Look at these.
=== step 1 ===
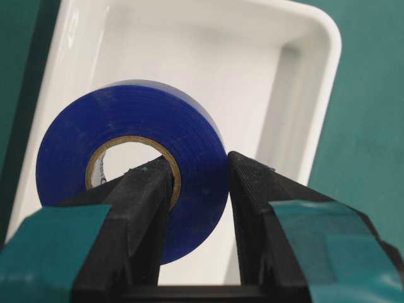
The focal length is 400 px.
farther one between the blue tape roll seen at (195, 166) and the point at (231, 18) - the point at (231, 18)
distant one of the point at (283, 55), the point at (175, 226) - the point at (283, 55)
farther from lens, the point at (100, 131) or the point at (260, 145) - the point at (260, 145)
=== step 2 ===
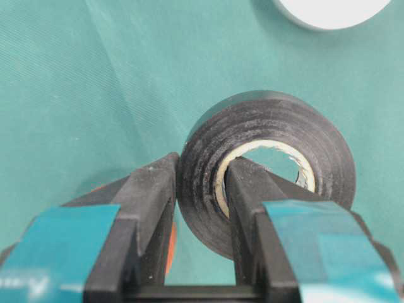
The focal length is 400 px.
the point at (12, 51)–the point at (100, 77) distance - 0.058 m
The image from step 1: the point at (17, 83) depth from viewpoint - 0.362 m
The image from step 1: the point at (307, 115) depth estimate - 0.322 m
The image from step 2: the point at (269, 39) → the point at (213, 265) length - 0.156 m
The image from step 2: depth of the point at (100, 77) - 0.255 m
